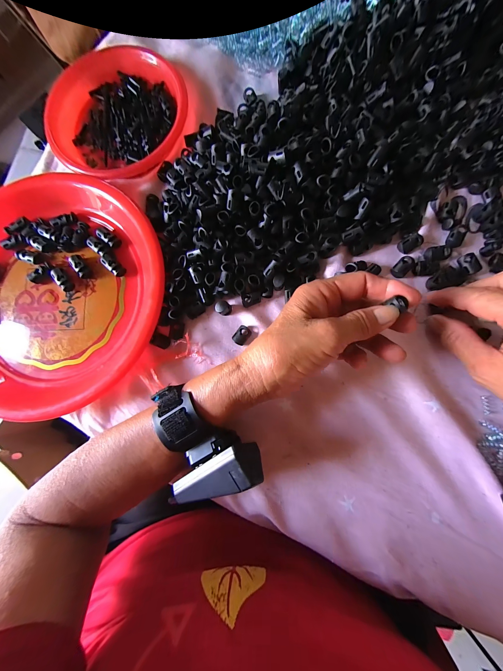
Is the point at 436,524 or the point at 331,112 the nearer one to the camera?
the point at 436,524

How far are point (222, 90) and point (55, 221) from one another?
247 mm

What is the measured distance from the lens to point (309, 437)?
222mm

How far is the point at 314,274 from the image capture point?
9.37 inches

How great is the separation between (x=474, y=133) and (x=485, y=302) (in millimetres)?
187

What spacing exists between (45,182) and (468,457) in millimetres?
505

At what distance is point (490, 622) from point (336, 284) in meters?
0.298

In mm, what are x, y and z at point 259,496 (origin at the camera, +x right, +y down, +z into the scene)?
(7, 148, 213)

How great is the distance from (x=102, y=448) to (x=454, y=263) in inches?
14.16

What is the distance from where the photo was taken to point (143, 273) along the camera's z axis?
0.257m

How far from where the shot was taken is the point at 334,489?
8.37 inches

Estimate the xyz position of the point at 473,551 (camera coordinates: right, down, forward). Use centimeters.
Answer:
(18.8, 18.2, 19.6)

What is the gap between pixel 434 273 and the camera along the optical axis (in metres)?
0.224

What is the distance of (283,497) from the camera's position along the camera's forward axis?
0.215 m

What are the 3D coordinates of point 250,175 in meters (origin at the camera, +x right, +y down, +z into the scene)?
(-0.001, -0.159, 0.231)

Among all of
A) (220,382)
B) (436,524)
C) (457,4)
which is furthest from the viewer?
(457,4)

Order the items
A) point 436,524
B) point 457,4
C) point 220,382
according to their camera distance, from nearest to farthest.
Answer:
point 220,382 < point 436,524 < point 457,4

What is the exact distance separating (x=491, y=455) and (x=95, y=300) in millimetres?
415

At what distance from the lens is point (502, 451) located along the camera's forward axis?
0.202 m

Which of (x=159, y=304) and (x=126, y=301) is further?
(x=126, y=301)

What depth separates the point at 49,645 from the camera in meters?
0.129

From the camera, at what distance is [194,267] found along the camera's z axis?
0.781ft

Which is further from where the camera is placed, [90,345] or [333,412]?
[90,345]
